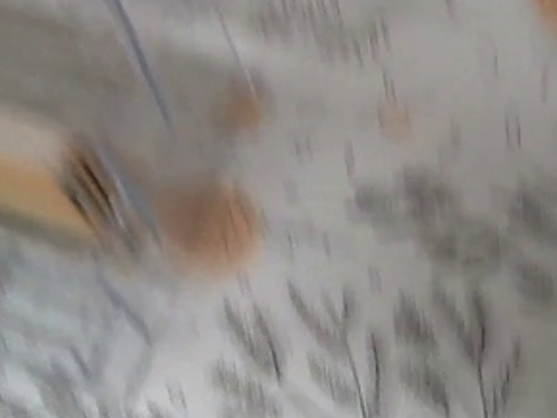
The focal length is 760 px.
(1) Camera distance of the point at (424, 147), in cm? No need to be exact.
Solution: From the viewpoint of this photo, the point at (424, 147) is 22cm away.
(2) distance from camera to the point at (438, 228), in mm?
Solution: The point at (438, 228) has a depth from the camera of 213mm.
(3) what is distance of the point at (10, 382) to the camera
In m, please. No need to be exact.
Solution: The point at (10, 382) appears at a camera distance of 0.22m.
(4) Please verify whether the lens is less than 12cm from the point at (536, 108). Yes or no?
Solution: No.
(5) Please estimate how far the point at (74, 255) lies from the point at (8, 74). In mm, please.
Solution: Taking depth into account, the point at (74, 255) and the point at (8, 74) are 69mm apart.
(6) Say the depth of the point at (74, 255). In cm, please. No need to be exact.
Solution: Seen from the camera, the point at (74, 255) lies at a depth of 23cm.
